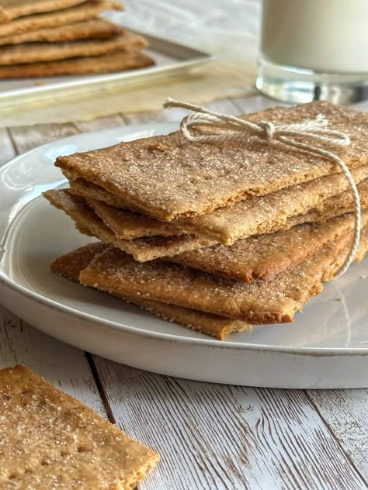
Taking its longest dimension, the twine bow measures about 0.07 metres.
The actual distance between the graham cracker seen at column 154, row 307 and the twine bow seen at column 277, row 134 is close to 0.08 metres.
